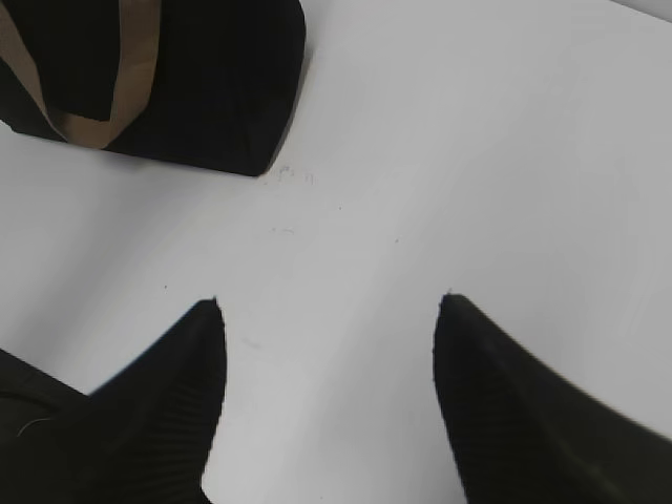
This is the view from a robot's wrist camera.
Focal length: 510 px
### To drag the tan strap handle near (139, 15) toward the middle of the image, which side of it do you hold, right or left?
right

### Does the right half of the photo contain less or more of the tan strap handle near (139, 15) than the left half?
less

